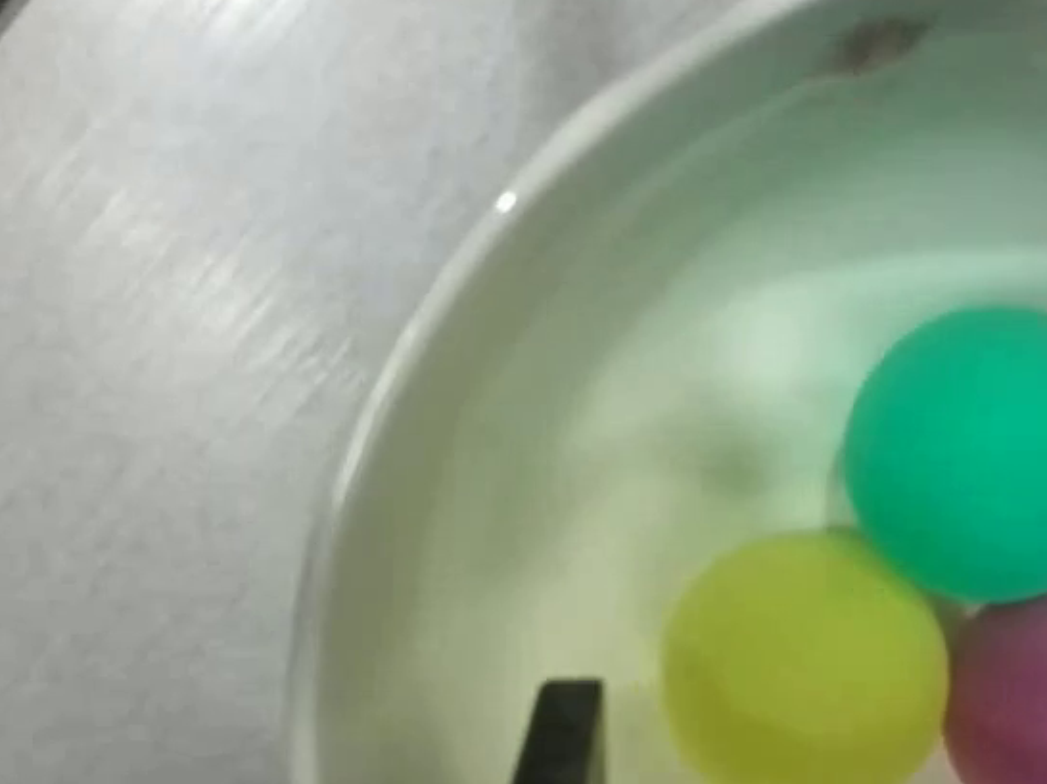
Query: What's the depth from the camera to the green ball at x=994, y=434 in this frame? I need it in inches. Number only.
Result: 6.5
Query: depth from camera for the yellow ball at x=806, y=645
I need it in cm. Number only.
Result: 18.1
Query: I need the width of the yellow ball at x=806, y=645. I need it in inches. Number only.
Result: 1.5
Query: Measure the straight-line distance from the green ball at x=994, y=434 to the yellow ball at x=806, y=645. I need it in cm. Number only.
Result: 3.7
